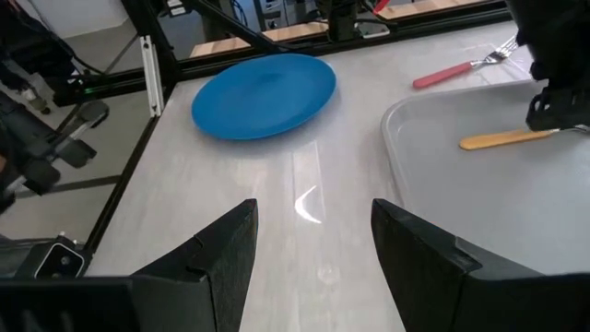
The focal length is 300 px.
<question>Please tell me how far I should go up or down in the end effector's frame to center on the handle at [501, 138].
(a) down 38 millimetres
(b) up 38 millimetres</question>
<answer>a</answer>
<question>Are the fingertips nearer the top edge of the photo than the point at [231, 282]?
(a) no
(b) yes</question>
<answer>b</answer>
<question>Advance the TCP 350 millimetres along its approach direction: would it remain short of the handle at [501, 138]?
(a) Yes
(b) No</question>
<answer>b</answer>
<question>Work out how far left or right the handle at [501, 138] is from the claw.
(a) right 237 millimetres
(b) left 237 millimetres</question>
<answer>a</answer>
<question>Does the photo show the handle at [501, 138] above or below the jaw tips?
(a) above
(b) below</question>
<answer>a</answer>
